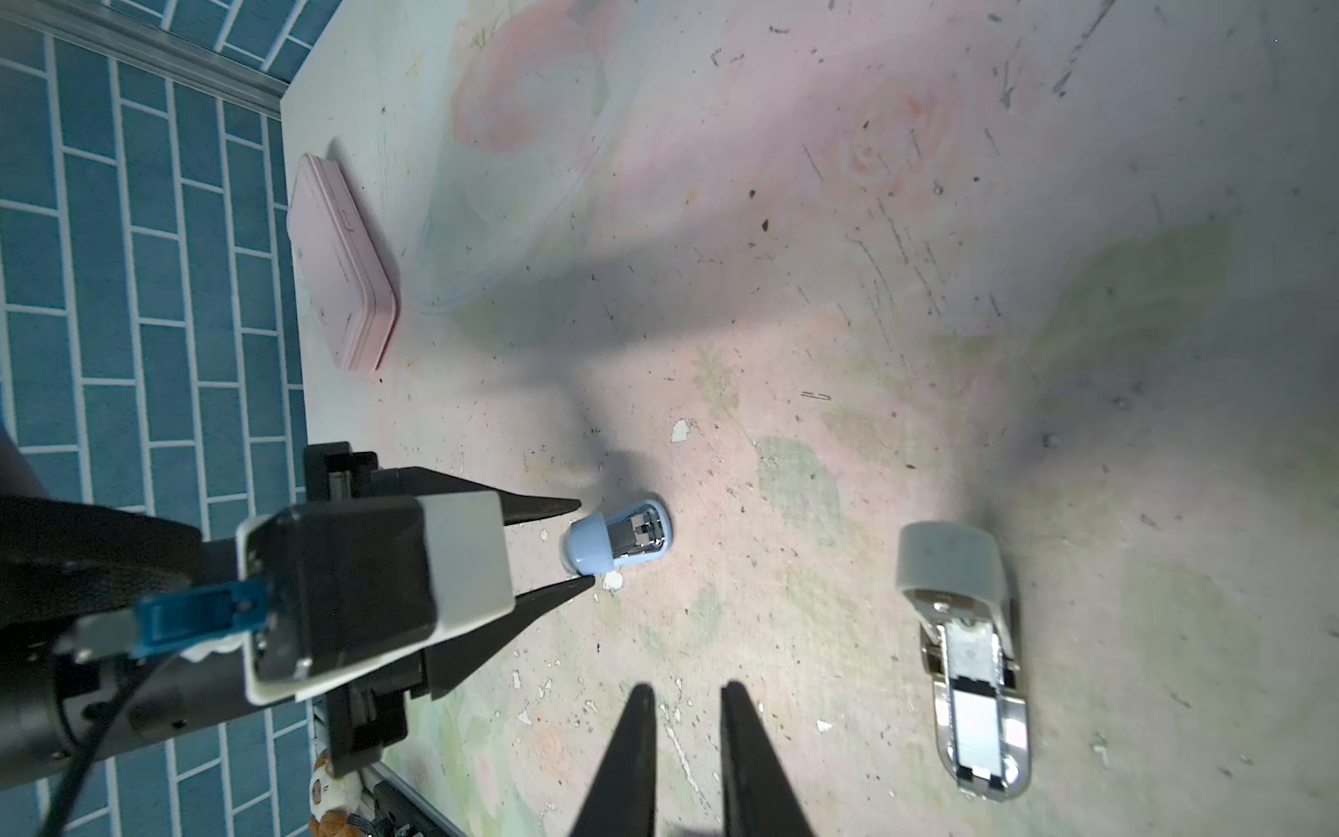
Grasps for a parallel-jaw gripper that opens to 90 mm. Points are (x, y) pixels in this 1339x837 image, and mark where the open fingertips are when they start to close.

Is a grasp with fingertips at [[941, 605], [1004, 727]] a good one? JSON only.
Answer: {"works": false, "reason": "too_narrow"}

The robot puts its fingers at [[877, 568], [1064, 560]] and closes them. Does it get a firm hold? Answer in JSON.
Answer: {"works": true}

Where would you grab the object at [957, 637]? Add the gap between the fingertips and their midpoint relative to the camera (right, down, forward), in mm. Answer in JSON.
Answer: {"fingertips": [[853, 578], [1100, 605]], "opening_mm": 60, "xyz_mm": [79, 40, 133]}

